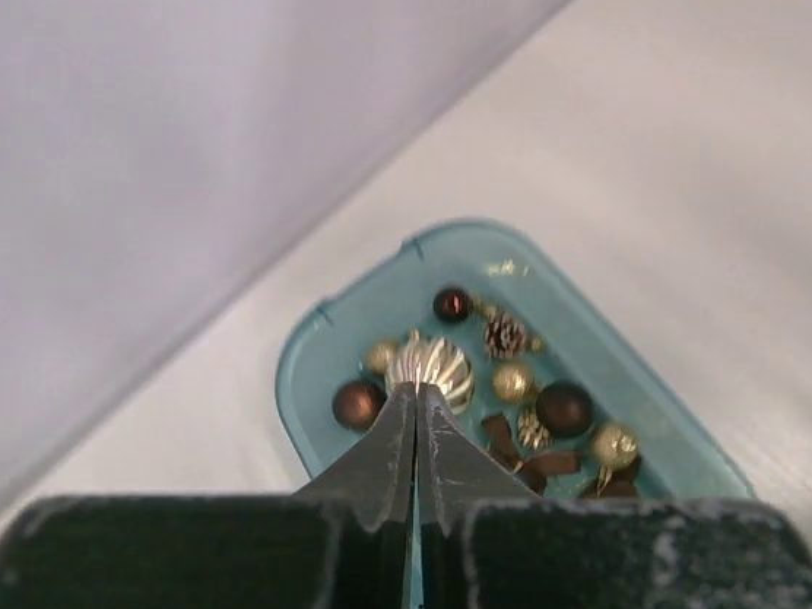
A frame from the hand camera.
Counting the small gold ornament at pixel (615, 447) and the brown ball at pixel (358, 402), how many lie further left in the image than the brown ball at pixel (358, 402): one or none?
none

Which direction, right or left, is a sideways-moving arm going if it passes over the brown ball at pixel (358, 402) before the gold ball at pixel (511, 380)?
right

